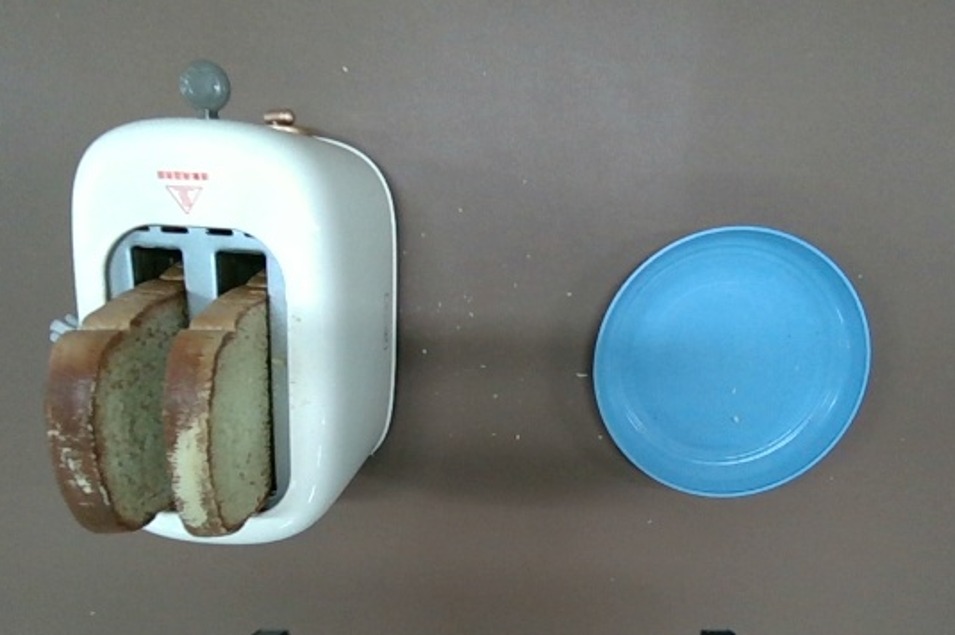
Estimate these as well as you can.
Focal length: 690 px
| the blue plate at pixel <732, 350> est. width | 7.8 in |
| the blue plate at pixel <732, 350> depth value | 20.1 in |
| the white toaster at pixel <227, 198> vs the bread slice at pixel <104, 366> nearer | the bread slice |
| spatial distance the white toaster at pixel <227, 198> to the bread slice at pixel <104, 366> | 3.8 in |
